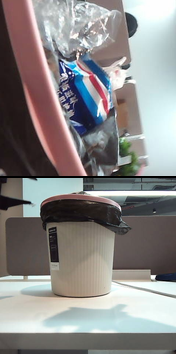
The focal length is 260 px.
The point at x=129, y=50 is at a depth of 98.0 cm.
The point at x=78, y=125 lies at roughly 27.6 cm from the camera.
Looking through the camera, the point at x=117, y=105 is about 143.3 cm away.
